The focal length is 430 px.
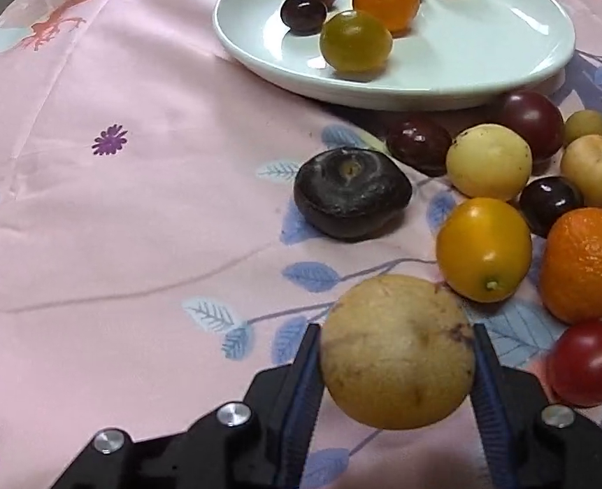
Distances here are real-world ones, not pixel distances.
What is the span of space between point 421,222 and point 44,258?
0.624ft

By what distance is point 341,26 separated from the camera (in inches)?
8.63

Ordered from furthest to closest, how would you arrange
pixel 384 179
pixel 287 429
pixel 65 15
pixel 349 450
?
pixel 65 15 → pixel 384 179 → pixel 349 450 → pixel 287 429

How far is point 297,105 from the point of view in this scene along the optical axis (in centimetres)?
23.0

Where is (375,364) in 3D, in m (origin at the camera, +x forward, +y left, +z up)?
(0.092, -0.016, -0.027)

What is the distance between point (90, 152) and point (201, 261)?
0.120 metres

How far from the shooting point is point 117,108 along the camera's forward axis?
262 mm

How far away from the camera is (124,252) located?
0.634ft

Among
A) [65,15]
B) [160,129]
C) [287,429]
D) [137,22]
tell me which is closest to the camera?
[287,429]

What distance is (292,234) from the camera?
7.37 inches

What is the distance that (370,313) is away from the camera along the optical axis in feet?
0.324

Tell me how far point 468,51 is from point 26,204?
0.301 metres

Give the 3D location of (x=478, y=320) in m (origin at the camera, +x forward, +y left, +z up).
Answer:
(0.151, -0.066, -0.030)

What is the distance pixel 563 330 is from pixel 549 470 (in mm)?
103

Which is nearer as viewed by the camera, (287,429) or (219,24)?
(287,429)

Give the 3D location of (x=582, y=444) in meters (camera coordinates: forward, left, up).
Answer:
(0.057, -0.047, -0.036)

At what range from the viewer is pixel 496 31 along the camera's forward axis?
0.269m

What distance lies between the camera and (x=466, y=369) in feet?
0.298

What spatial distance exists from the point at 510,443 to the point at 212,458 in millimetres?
53

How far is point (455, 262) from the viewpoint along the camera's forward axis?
142 mm

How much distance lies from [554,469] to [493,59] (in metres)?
0.266

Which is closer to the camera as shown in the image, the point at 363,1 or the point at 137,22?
the point at 363,1

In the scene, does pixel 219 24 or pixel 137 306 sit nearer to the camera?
pixel 137 306
